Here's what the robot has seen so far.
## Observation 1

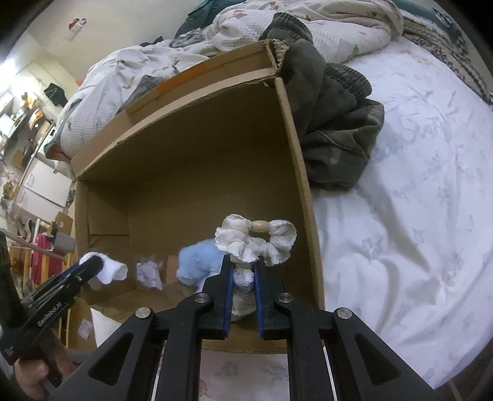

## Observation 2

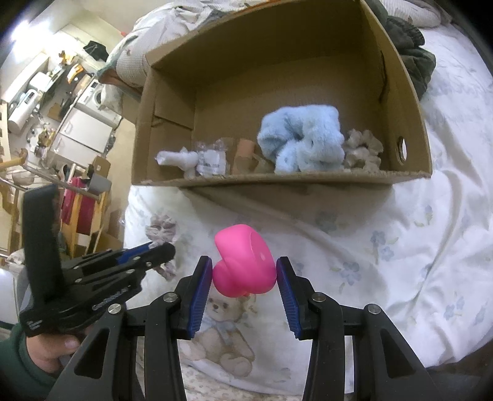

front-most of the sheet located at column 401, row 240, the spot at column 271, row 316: the sheet located at column 401, row 240
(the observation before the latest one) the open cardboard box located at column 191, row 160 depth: 9 inches
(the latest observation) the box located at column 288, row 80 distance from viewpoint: 8 inches
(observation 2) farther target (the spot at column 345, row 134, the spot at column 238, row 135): the spot at column 238, row 135
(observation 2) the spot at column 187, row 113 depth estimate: 10 inches
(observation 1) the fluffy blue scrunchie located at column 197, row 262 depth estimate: 7 inches
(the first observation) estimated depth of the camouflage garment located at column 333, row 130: 7 inches
